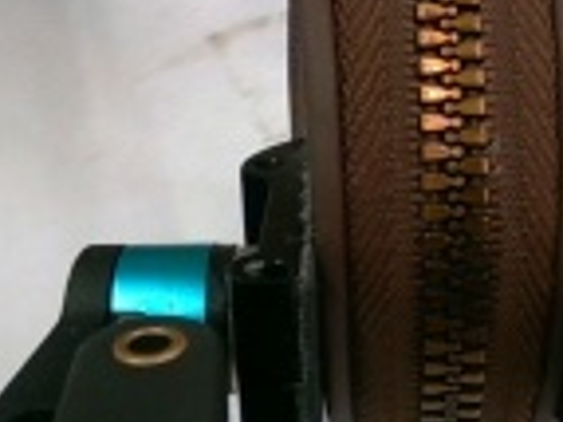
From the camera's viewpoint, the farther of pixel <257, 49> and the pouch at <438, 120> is pixel <257, 49>.
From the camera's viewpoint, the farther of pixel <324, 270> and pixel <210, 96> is pixel <210, 96>.
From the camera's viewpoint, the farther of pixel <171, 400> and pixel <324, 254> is pixel <324, 254>.
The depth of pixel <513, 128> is 8.7cm.
